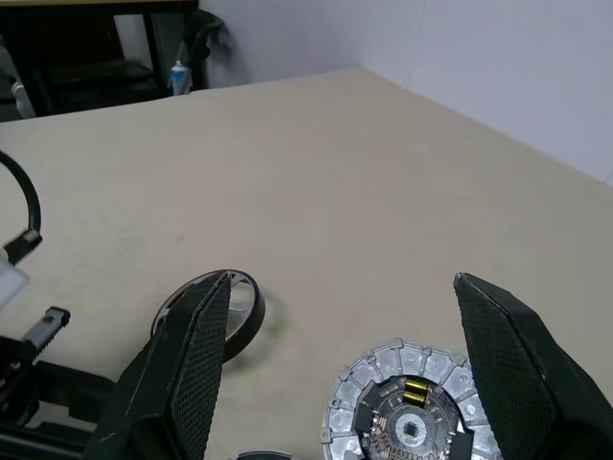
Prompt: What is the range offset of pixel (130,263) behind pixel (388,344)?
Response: My estimate is 13.0 centimeters.

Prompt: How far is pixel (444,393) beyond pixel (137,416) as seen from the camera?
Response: by 12.6 centimeters

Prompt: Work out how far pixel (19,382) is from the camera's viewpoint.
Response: The depth is 18.7 centimeters.

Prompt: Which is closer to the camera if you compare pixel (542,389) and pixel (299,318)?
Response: Pixel (542,389) is closer.

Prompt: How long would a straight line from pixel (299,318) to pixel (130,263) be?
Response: 16.4 centimeters

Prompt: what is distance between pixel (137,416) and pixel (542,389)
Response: About 7.0 centimeters.

